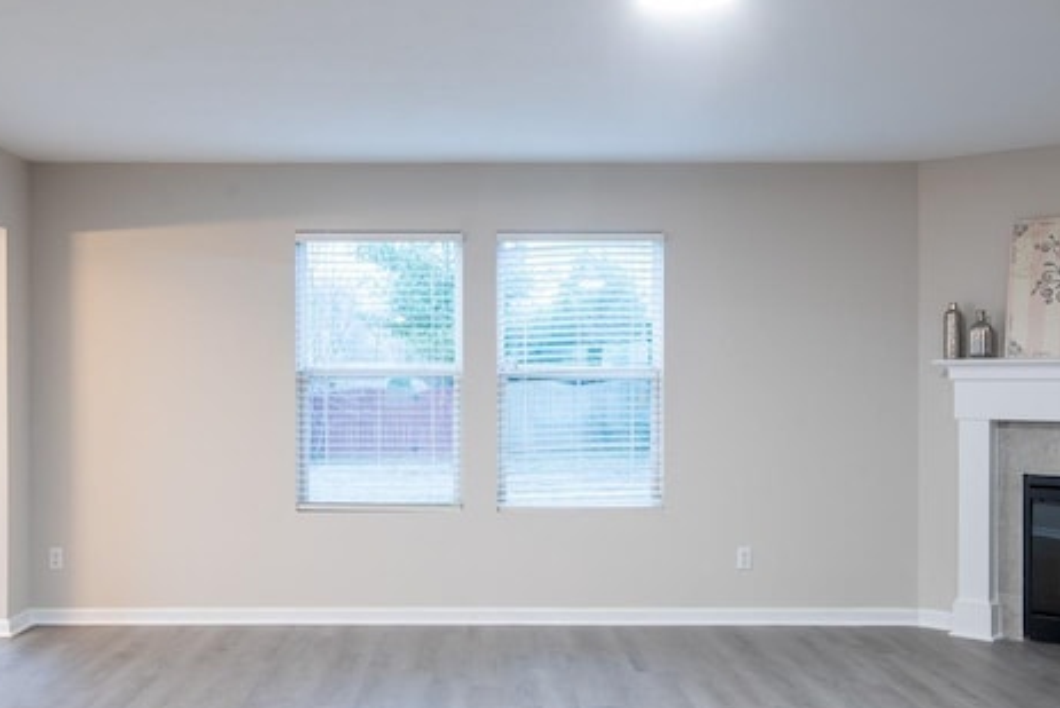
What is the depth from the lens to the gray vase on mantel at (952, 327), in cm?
488.5
